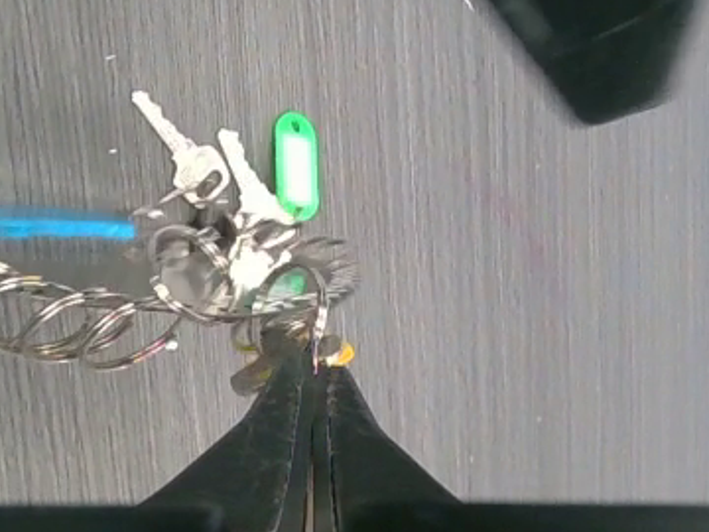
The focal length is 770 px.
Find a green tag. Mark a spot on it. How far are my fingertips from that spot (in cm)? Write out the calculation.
Where the fingertips would meet: at (311, 376), depth: about 14.9 cm
Green tag: at (294, 166), depth: about 33.9 cm
Forward = object depth - fingertip depth = 33.9 - 14.9 = 19.0 cm
Right of the fingertips: about -1.1 cm
Down from the fingertips: about -6.9 cm
Total distance = sqrt(forward^2 + right^2 + down^2) = sqrt(19.0^2 + (-1.1)^2 + (-6.9)^2) = 20.2 cm
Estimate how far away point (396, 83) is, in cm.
37.6
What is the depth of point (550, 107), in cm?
45.4
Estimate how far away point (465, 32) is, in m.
0.40
